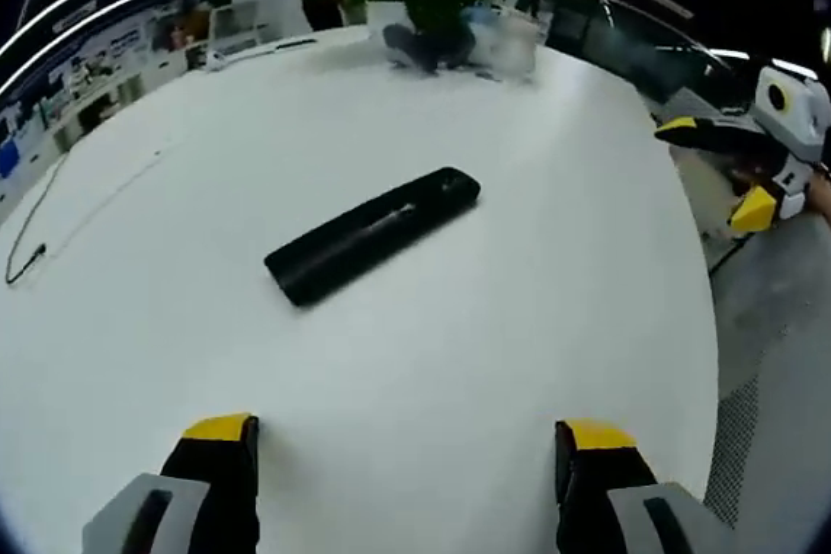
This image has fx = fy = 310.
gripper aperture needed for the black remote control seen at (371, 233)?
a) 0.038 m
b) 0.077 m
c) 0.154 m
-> a)
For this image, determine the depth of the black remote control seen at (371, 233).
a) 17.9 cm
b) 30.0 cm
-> a)
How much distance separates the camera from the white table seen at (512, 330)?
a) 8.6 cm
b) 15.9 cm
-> b)
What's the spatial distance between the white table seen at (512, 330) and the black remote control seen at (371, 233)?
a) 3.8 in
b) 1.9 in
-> a)
